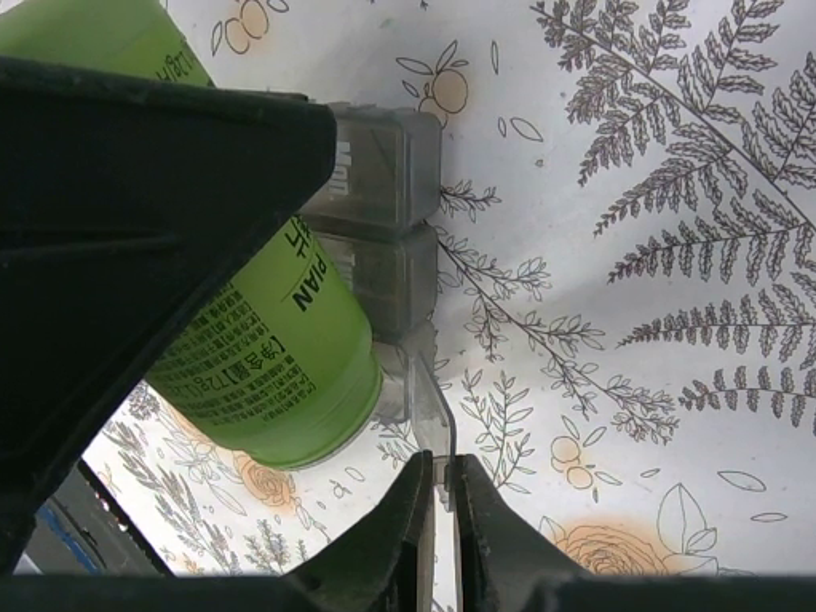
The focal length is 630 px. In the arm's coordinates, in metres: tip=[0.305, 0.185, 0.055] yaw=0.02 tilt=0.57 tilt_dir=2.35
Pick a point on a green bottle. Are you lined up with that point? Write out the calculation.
Green bottle: pixel (273, 371)
Going straight down, the gripper lands at: (508, 386)
Gap right in the picture ≈ -0.029 m
Gap up in the picture ≈ 0.030 m
Picture right, in the arm's axes = (cos(yaw), sin(yaw)) = (cos(0.02), sin(0.02)) = (1.000, 0.020)
Picture up, in the arm's axes = (-sin(yaw), cos(yaw)) = (-0.020, 1.000)
Move = gap right × picture right + gap up × picture up = -0.029 × (1.000, 0.020) + 0.030 × (-0.020, 1.000) = (-0.030, 0.029) m
Target = tip + move = (0.305, 0.185) + (-0.030, 0.029) = (0.275, 0.214) m
Length of the move = √((-0.030)² + 0.029²) = 0.042 m
Lined up (within 0.02 m)? 0.042 ≥ 0.02, so no
